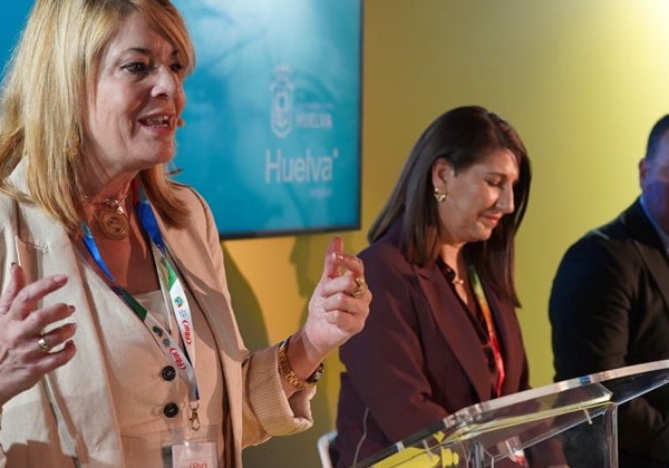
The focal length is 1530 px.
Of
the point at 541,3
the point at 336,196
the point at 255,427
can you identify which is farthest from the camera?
the point at 541,3

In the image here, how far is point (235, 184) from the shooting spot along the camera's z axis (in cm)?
453

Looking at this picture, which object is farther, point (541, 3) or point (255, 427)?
point (541, 3)

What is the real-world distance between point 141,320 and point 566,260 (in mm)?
2361

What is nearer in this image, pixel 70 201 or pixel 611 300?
pixel 70 201

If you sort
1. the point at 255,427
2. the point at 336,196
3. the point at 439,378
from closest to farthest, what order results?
the point at 255,427 < the point at 439,378 < the point at 336,196

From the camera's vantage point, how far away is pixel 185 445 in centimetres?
245

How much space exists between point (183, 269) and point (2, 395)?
557 mm

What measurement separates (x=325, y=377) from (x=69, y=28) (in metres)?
2.69

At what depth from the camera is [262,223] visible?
4644 millimetres

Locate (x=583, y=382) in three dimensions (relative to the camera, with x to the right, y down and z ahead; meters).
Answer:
(0.35, 0.21, 2.18)

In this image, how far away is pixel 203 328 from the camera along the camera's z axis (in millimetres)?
2585

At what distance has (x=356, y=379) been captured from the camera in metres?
3.84

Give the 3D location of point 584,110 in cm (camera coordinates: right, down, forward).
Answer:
(103, -51, 629)

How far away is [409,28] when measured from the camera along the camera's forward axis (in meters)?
5.29

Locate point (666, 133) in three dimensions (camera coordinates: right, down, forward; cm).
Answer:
(100, -31, 463)

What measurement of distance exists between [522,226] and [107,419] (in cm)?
379

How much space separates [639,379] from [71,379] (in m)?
0.86

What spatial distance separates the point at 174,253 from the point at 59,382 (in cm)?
37

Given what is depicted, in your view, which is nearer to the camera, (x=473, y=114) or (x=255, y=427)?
(x=255, y=427)

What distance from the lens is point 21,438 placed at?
2328 millimetres

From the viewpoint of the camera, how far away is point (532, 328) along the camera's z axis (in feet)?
19.9

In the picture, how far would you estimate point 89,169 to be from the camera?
2.49 m
